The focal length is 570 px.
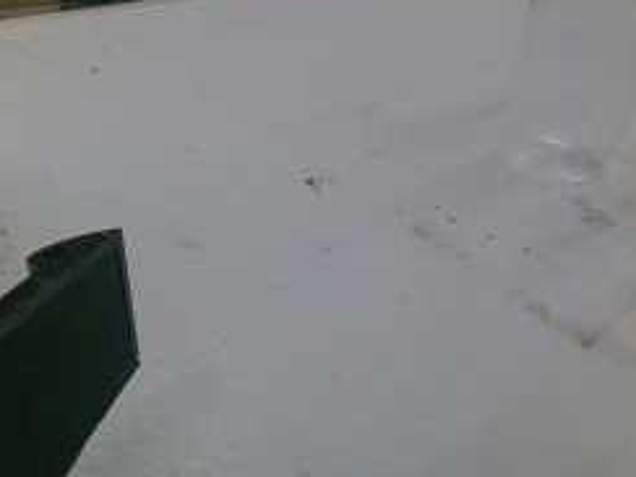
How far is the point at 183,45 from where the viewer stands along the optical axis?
348 millimetres

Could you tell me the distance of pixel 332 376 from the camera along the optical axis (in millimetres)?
158

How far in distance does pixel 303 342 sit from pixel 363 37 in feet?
0.892

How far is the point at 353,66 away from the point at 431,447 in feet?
0.826

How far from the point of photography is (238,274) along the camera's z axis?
0.619ft

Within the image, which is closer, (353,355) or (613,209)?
(353,355)

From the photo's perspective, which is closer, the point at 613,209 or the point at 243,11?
the point at 613,209

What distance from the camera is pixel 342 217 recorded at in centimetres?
21.7

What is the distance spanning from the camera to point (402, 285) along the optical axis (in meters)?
0.189

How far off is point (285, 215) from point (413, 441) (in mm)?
103

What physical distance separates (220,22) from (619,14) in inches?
10.24

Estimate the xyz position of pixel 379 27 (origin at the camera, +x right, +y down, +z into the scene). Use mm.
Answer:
(44, -150, 401)

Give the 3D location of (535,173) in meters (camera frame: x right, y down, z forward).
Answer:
(0.100, -0.030, 0.254)

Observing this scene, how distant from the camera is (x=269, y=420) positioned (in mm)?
146

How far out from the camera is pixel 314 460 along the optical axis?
137mm

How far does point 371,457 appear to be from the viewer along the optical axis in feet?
0.455
